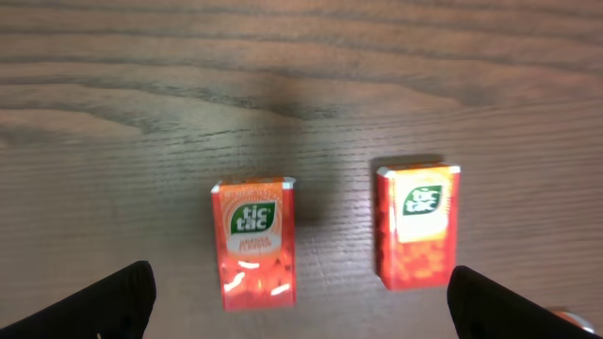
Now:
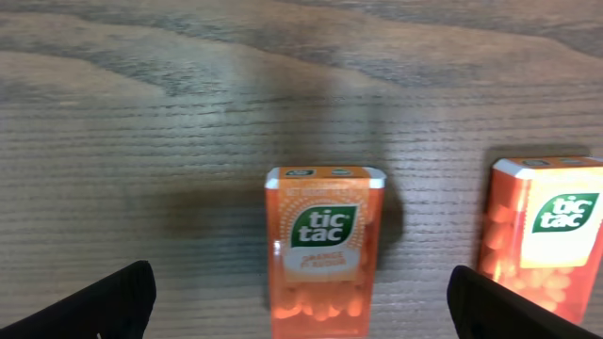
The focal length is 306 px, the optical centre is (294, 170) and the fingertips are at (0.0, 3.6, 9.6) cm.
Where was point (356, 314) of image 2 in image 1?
[284, 283]
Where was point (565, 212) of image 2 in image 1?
[422, 200]
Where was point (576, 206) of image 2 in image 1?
[429, 195]
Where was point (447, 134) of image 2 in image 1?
[341, 151]
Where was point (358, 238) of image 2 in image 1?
[278, 226]
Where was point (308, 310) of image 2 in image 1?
[247, 281]
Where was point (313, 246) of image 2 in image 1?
[247, 233]
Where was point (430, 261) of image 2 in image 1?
[344, 245]
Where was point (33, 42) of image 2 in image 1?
[51, 103]
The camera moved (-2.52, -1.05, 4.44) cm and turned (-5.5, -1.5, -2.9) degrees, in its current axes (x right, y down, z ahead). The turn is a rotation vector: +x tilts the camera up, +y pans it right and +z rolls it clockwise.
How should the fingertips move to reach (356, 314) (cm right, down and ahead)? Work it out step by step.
Same point in image 1: (284, 283)
Lens distortion: small
Without the rotation = (284, 283) rotated by (5.5, 1.5, 2.9) degrees = (287, 250)
Shift in x = 287 − 356 = -69 px
Pixels from centre = 287 − 294 = -7 px
Depth = (focal length × move right − pixels from centre × move ahead) / shift = (306 × (-2.52) − (-7) × 4.44) / (-69) = (-771.12 − (-31.08)) / (-69) = -740.04 / (-69) = 10.7 cm
Right of the camera = (x − centre x) × depth / focal length = (356 − 294) × 10.7 / 306 = 2.2 cm
Down from the camera = (y − centre y) × depth / focal length = (314 − 170) × 10.7 / 306 = 5.0 cm
Offset = (right, down, depth) − fingertips = (2.2, 5.0, 10.7) − (0.0, 3.6, 9.6) = (2.2, 1.4, 1.1) cm
Between the fingers? no
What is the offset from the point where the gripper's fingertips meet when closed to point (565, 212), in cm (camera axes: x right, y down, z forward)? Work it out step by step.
Same point in image 1: (422, 200)
Lens distortion: small
Without the rotation = (422, 200) rotated by (5.5, 1.5, 2.9) degrees = (430, 177)
Shift in x = 430 − 565 = -135 px
Pixels from centre = 430 − 294 = 136 px
Depth = (focal length × move right − pixels from centre × move ahead) / shift = (306 × (-2.52) − 136 × 4.44) / (-135) = (-771.12 − 603.84) / (-135) = -1374.96 / (-135) = 10.2 cm
Right of the camera = (x − centre x) × depth / focal length = (565 − 294) × 10.2 / 306 = 9.0 cm
Down from the camera = (y − centre y) × depth / focal length = (212 − 170) × 10.2 / 306 = 1.4 cm
Offset = (right, down, depth) − fingertips = (9.0, 1.4, 10.2) − (0.0, 3.6, 9.6) = (9.0, -2.2, 0.6) cm
Between the fingers? no
